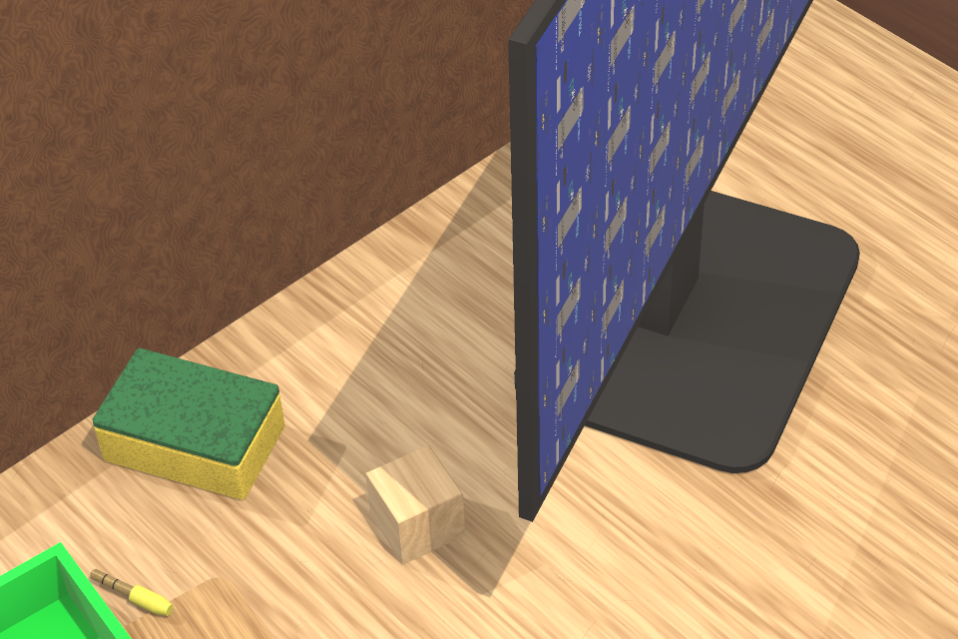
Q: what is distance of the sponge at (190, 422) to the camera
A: About 1.175 m.
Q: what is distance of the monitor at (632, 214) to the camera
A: About 1.031 m.
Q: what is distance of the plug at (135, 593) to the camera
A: About 1.127 m.
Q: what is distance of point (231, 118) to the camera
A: About 1.570 m.
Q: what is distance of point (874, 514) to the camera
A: About 1.164 m.
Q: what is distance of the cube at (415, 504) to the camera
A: About 1.127 m.
